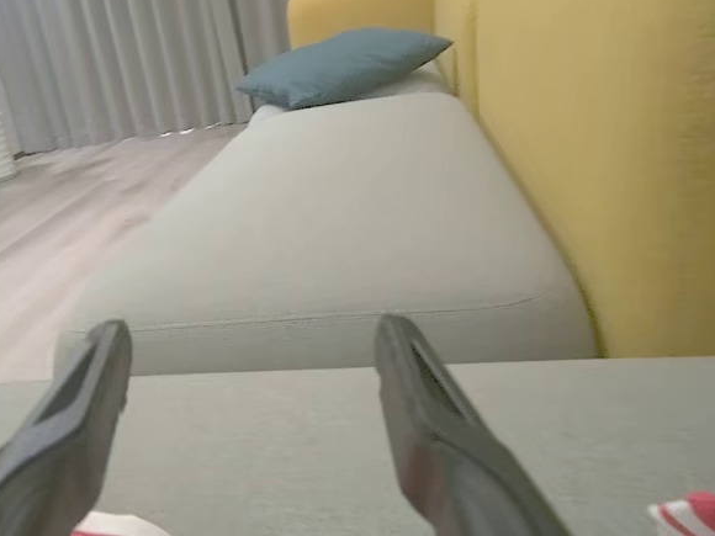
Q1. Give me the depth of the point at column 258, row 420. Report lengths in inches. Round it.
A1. Roughly 15 in.

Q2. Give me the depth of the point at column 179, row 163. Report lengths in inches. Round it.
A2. Roughly 114 in.

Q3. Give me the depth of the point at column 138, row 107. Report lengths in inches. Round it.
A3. Roughly 148 in.

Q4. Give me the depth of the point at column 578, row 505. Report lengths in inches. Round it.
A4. Roughly 11 in.

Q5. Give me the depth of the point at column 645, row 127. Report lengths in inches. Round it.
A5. Roughly 20 in.

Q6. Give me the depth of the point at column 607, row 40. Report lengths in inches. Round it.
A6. Roughly 22 in.

